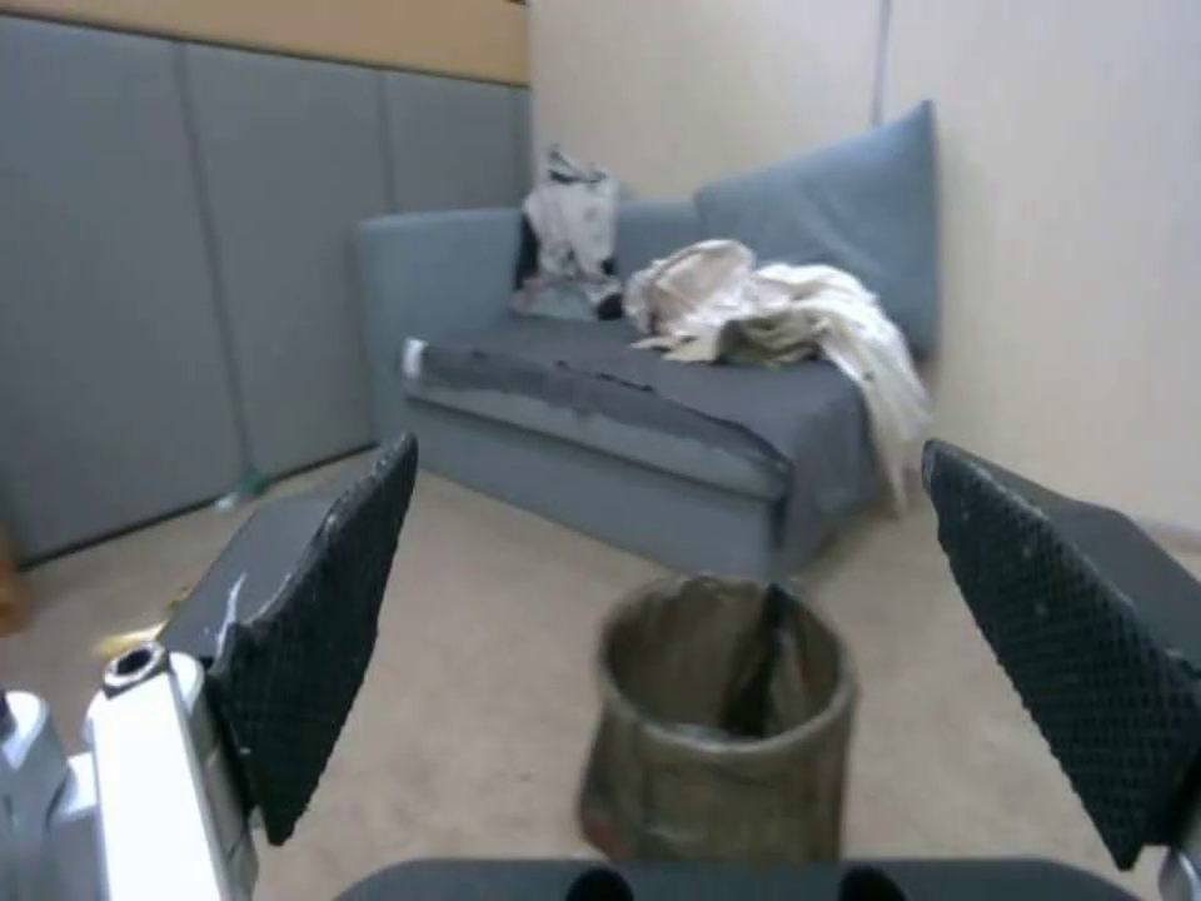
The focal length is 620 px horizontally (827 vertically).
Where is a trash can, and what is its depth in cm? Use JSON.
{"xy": [719, 718], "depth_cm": 72.2}
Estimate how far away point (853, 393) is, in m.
1.271
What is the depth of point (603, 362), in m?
1.451
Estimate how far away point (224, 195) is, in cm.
164.1
